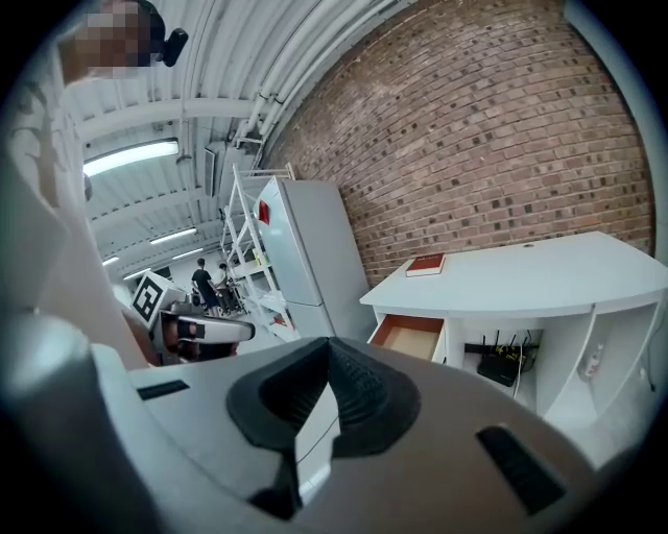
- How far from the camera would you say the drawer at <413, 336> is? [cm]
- About 65.0 cm
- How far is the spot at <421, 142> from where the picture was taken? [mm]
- About 754 mm
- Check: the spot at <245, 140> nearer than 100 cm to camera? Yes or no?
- No
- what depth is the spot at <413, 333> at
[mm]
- About 665 mm
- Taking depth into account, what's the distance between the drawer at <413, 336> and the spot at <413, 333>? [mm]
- About 19 mm
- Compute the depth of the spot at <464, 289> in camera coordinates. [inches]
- About 18.2 in
